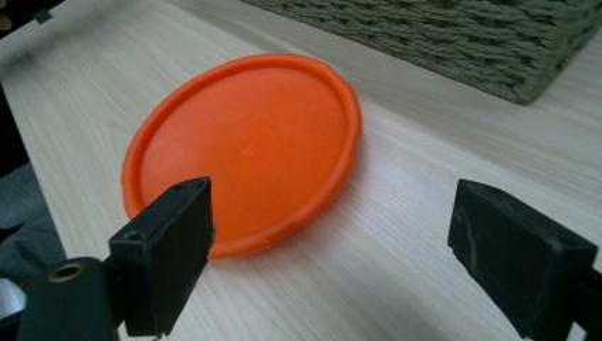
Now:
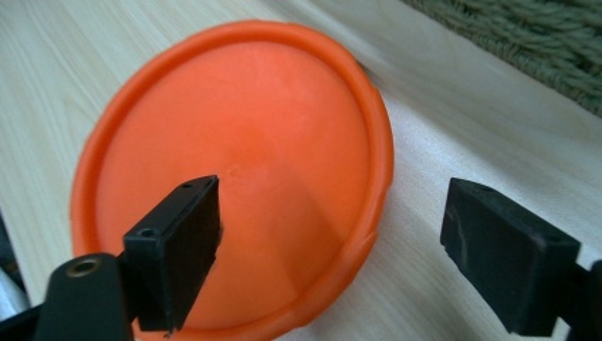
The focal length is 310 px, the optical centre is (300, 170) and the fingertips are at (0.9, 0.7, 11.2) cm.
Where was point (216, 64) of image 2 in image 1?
[232, 85]
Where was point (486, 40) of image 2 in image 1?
[416, 58]
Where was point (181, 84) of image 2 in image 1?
[205, 99]
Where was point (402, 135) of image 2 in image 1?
[367, 117]
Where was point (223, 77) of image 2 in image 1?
[237, 93]
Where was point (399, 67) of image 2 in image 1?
[363, 80]
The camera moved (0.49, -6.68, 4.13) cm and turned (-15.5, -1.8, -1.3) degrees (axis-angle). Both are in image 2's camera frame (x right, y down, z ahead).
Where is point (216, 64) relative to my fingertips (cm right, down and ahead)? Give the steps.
In image 1: (232, 85)
Lens distortion: small
Corrected for the turn = (232, 85) rotated by (15.5, 1.8, 1.3) degrees = (238, -16)
Parallax in y = -16 - 64 = -80 px
Pixels from centre = -16 - 170 = -186 px
Depth = (focal length × move down - pixels from centre × move ahead) / parallax = (310 × (-6.68) - (-186) × 4.13) / (-80) = (-2070.8 - (-768.18)) / (-80) = -1302.62 / (-80) = 16.3 cm
Right of the camera = (x - centre x) × depth / focal length = (216 - 300) × 16.3 / 310 = -4.4 cm
Down from the camera = (y - centre y) × depth / focal length = (64 - 170) × 16.3 / 310 = -5.6 cm
From the fingertips = (right, down, depth) - fingertips = (-4.4, -5.6, 16.3) - (0.9, 0.7, 11.2) = (-5.3, -6.3, 5.1) cm
Is that point where the fingertips would close? no
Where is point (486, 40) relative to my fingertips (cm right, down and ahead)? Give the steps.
In image 1: (416, 58)
Lens distortion: small
Corrected for the turn = (416, 58) rotated by (15.5, 1.8, 1.3) degrees = (450, -49)
Parallax in y = -49 - 40 = -89 px
Pixels from centre = -49 - 170 = -219 px
Depth = (focal length × move down - pixels from centre × move ahead) / parallax = (310 × (-6.68) - (-219) × 4.13) / (-89) = (-2070.8 - (-904.47)) / (-89) = -1166.33 / (-89) = 13.1 cm
Right of the camera = (x - centre x) × depth / focal length = (486 - 300) × 13.1 / 310 = 7.9 cm
Down from the camera = (y - centre y) × depth / focal length = (40 - 170) × 13.1 / 310 = -5.5 cm
From the fingertips = (right, down, depth) - fingertips = (7.9, -5.5, 13.1) - (0.9, 0.7, 11.2) = (7.0, -6.2, 1.9) cm
Is that point where the fingertips would close? no
